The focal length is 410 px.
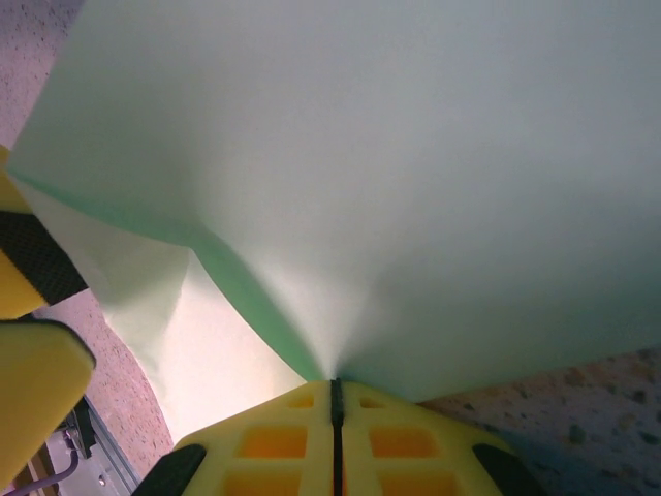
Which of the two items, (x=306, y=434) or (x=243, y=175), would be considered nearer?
(x=306, y=434)

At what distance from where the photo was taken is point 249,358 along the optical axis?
0.384 ft

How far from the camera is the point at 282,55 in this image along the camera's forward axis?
79mm

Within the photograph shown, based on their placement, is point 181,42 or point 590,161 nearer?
point 590,161

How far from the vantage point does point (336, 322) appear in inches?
3.44

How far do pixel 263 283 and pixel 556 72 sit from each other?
7.5 cm

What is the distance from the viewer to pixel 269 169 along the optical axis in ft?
0.296

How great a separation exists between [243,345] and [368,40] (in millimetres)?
86

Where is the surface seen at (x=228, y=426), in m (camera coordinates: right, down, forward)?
(-0.018, 0.030, 0.068)

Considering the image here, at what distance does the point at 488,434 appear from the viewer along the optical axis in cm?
6.5

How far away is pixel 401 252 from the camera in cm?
7.1

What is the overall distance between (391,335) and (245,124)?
57mm

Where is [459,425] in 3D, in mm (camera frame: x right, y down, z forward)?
(22, 30, 69)

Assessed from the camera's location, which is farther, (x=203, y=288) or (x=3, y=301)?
(x=203, y=288)

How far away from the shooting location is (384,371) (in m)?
0.081

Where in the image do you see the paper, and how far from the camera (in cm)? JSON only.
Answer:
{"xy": [413, 156], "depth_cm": 6.5}

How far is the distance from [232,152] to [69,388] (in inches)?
2.37

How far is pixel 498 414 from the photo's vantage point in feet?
0.220
